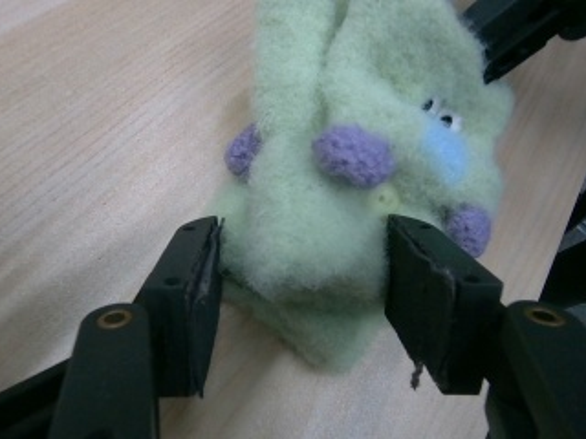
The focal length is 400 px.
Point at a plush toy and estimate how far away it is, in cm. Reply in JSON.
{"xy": [367, 143], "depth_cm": 9.2}
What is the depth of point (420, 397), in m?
0.119
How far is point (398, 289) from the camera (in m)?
0.086
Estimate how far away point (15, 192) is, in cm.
10.4
